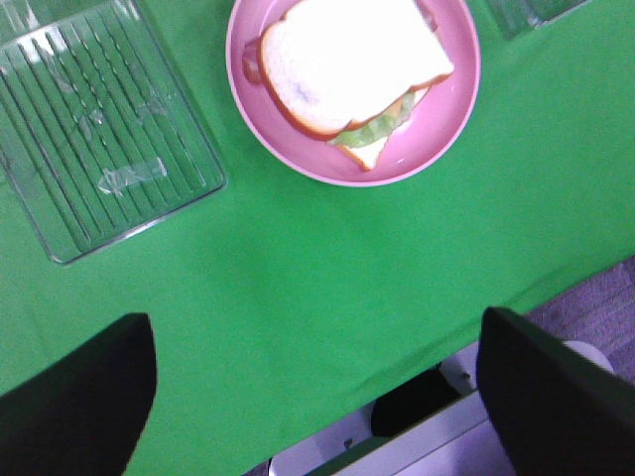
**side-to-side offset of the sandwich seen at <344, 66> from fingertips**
About 27 millimetres to the right.

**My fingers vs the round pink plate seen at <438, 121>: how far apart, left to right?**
About 112 millimetres to the right, I think.

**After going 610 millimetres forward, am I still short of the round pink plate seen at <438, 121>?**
no

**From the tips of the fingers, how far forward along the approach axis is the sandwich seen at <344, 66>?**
Still 294 millimetres.

